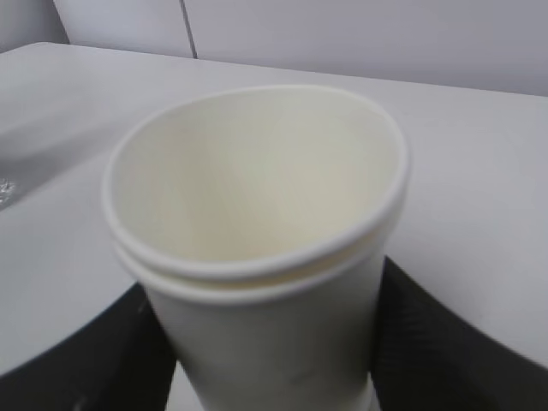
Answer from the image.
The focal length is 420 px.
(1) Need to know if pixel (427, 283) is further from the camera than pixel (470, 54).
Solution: no
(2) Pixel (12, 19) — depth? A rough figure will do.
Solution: about 0.72 m
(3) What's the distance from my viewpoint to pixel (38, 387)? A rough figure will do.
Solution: about 0.06 m
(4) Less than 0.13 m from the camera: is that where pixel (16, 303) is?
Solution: no
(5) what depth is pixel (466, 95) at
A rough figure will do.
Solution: about 0.30 m
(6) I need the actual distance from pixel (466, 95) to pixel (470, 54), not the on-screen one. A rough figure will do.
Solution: about 0.04 m
